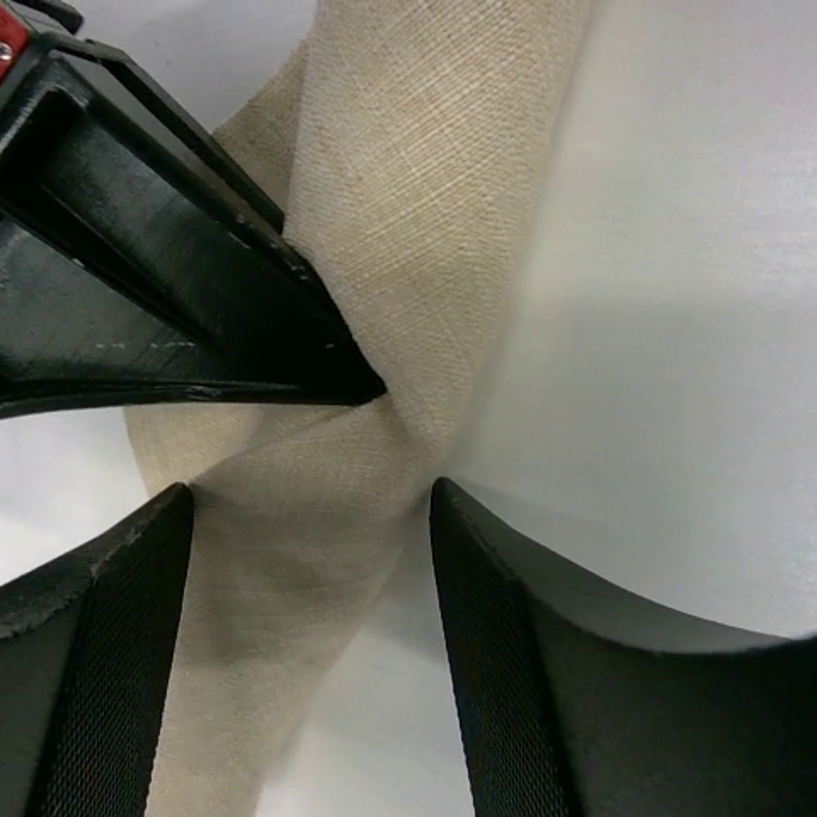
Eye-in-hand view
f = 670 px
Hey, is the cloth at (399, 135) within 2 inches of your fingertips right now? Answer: nope
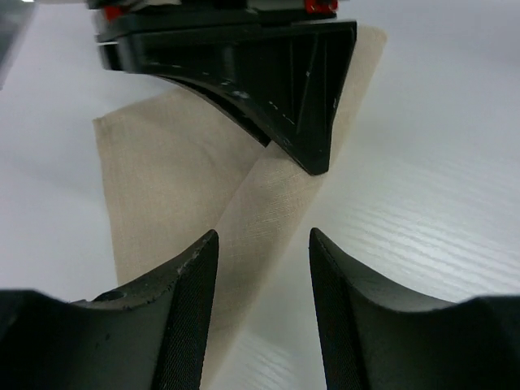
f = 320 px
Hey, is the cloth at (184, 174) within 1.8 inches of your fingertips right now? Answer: nope
